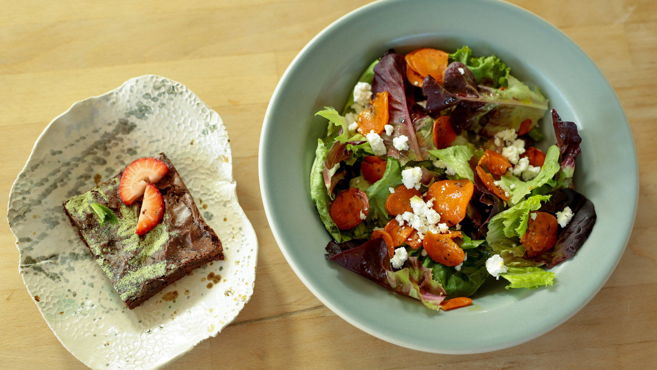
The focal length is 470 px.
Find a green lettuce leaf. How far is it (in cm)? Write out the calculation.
Location: (322, 191)
Edge pixels: (318, 139), (338, 241)
Span in the image = sqrt((338 - 318)**2 + (241 - 139)**2) = 104 px
True span ~ 5.9 cm
Depth = focal length * true span / span in the image = 470 * 5.9 / 104 = 26.7 cm
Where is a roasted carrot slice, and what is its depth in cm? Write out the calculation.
Location: (451, 199)
Edge pixels: (446, 223), (455, 180)
Span in the image = sqrt((455 - 446)**2 + (223 - 180)**2) = 44 px
True span ~ 2.5 cm
Depth = focal length * true span / span in the image = 470 * 2.5 / 44 = 26.7 cm
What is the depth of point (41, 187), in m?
0.293
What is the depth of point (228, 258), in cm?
29.6
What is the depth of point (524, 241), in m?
0.269
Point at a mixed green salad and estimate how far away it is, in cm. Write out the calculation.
Location: (447, 178)
Edge pixels: (317, 113), (589, 234)
Span in the image = sqrt((589 - 317)**2 + (234 - 113)**2) = 298 px
True span ~ 17.4 cm
Depth = focal length * true span / span in the image = 470 * 17.4 / 298 = 27.4 cm
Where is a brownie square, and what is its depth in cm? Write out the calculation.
Location: (149, 249)
Edge pixels: (66, 214), (222, 254)
Span in the image = sqrt((222 - 66)**2 + (254 - 214)**2) = 161 px
True span ~ 9.9 cm
Depth = focal length * true span / span in the image = 470 * 9.9 / 161 = 28.9 cm
